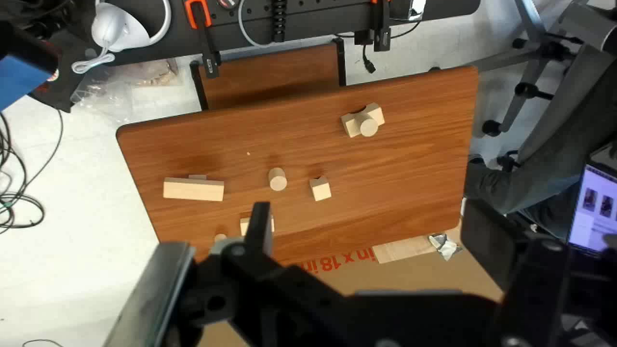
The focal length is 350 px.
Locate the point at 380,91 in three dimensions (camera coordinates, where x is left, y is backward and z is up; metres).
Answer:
(-0.117, -0.579, 0.136)

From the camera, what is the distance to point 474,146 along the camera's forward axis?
5.198ft

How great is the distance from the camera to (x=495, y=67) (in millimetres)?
1345

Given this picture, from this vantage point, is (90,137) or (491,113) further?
(491,113)

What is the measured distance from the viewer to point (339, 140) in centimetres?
61.0

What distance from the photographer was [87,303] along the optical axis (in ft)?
5.323

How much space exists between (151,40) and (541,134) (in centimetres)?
107.9

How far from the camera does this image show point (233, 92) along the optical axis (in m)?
0.934

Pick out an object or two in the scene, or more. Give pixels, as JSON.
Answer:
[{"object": "rectangular block", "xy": [245, 225]}]

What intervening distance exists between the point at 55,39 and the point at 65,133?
0.907 meters

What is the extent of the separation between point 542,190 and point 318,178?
2.697 feet

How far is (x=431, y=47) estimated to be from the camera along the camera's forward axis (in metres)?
1.372

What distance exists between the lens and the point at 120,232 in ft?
4.813

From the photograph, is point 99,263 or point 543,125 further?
point 99,263

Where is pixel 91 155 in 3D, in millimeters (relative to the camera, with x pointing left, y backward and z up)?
(780, -1274, 67)

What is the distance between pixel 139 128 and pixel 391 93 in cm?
40.0

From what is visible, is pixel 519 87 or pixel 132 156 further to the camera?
pixel 519 87

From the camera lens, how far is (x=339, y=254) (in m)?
0.751
